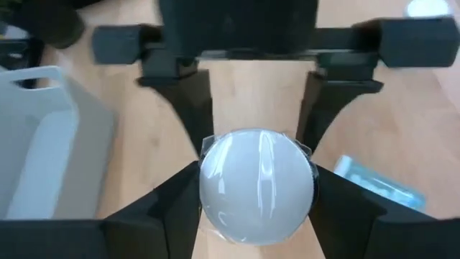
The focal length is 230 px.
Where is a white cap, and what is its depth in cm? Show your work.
Pixel: (256, 188)
Edge pixels: (250, 244), (263, 128)
Size in pixels = √((263 - 250)² + (244 - 128)²) = 117 px
Real size ≈ 4.5 cm
Depth = focal length · real size / size in pixels = 230 · 4.5 / 117 = 8.8 cm
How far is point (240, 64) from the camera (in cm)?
26.8
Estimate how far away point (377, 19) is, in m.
0.101
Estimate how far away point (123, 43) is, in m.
0.120
